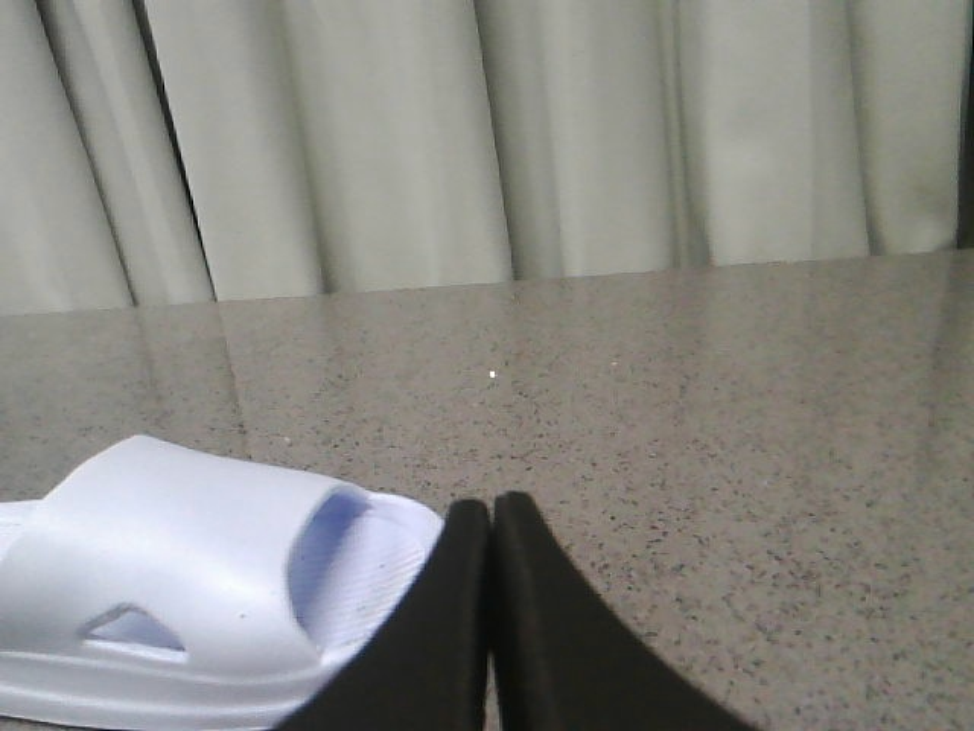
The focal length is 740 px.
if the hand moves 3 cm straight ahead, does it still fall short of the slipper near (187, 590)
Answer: yes
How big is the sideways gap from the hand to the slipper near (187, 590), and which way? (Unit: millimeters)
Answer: 86 mm left
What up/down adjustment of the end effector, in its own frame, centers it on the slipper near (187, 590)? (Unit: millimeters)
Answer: 68 mm down
